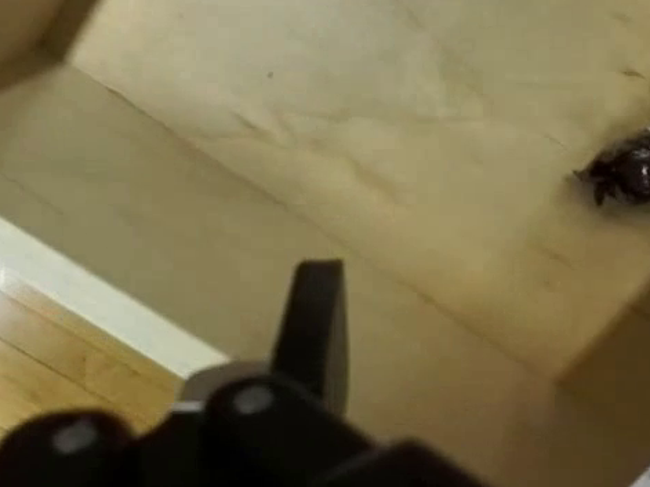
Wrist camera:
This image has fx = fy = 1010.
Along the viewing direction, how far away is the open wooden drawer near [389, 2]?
About 30.2 centimeters
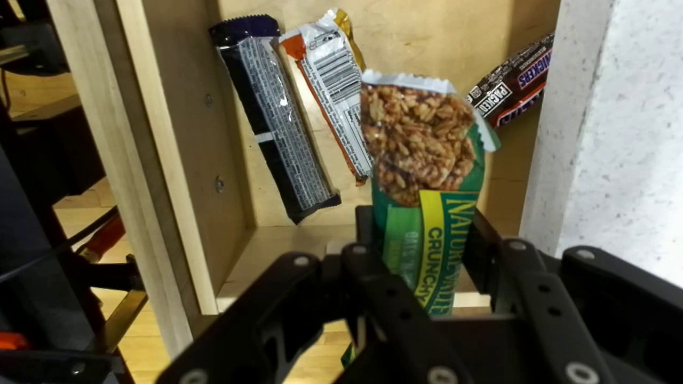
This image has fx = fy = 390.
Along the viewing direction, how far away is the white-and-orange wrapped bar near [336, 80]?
About 26.1 centimeters
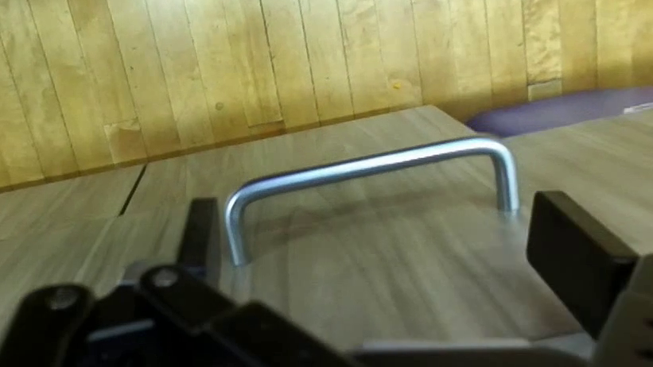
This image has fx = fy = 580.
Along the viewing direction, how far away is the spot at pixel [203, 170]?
About 77.9 centimeters
